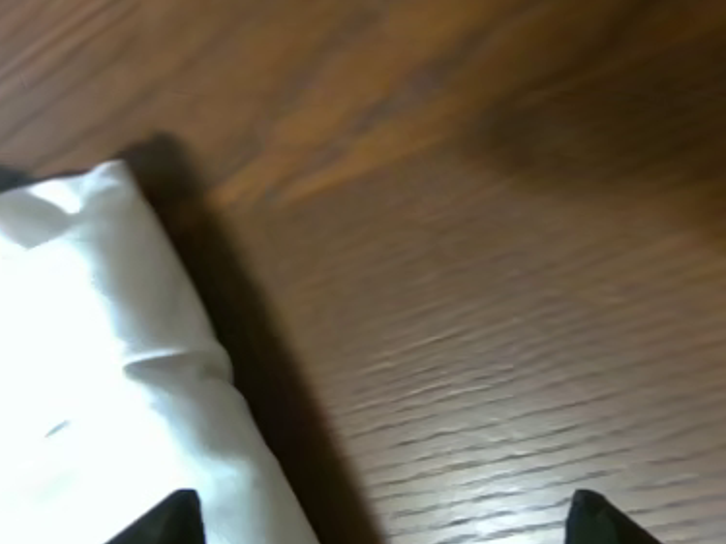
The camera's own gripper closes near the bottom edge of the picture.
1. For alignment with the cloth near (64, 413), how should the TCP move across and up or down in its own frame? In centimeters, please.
Left by 10.9 cm, then down by 4.9 cm.
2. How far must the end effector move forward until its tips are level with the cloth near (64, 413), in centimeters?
10.6 cm.
